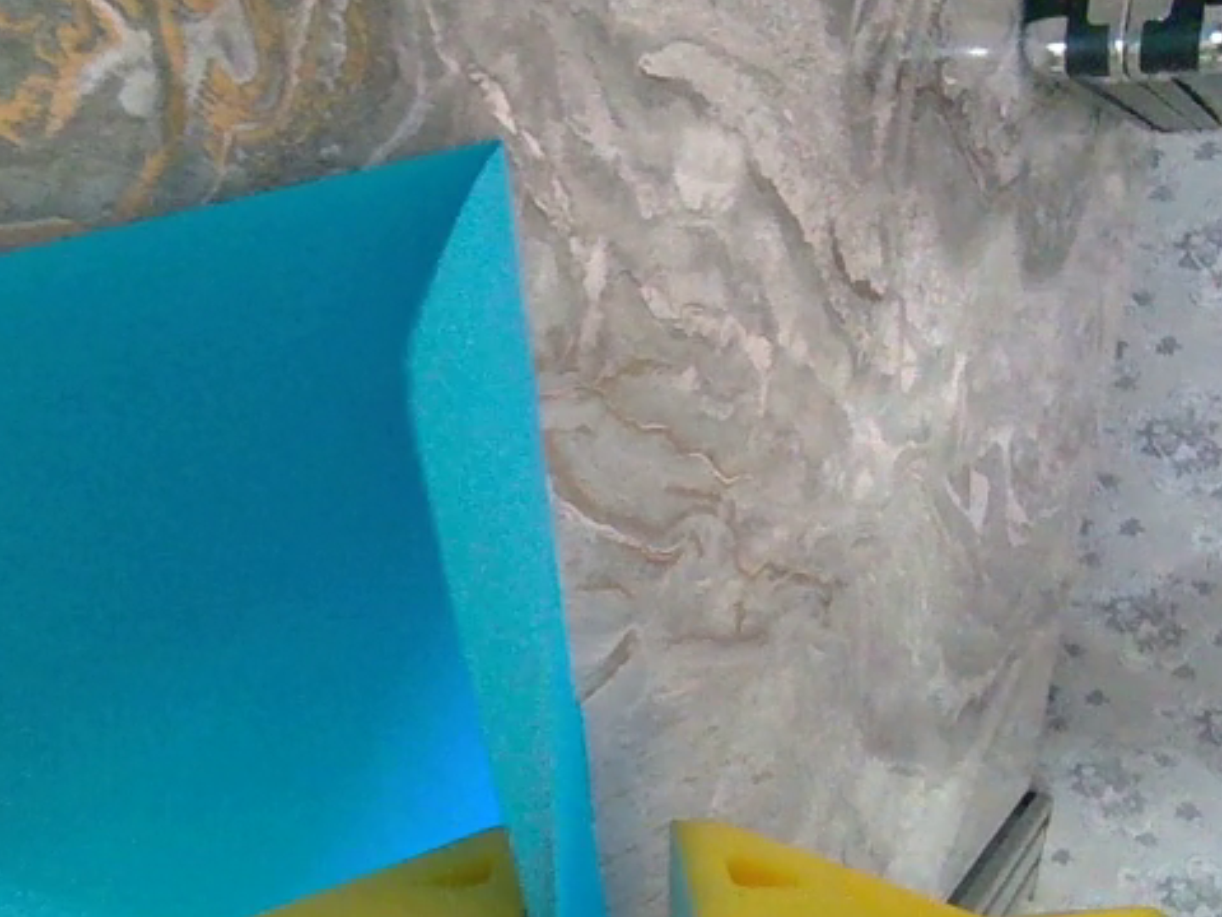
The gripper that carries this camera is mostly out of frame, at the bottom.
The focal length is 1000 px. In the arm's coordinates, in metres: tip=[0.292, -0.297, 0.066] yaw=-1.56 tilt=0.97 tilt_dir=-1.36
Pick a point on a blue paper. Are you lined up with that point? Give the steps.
Blue paper: pixel (164, 604)
Where the gripper would land if it went straight down: (308, 746)
Gap right in the image ≈ -0.015 m
Gap up in the image ≈ 0.022 m
Image right, in the arm's axes = (cos(yaw), sin(yaw)) = (cos(-1.56), sin(-1.56)) = (0.011, -1.000)
Image up, in the arm's axes = (-sin(yaw), cos(yaw)) = (1.000, 0.011)
Move = gap right × image right + gap up × image up = -0.015 × (0.011, -1.000) + 0.022 × (1.000, 0.011) = (0.022, 0.015) m
New position = tip + move = (0.292, -0.297) + (0.022, 0.015) = (0.314, -0.282) m
Distance to move = √(0.022² + 0.015²) = 0.027 m
Lined up (within 0.02 m)? 0.027 ≥ 0.02, so no
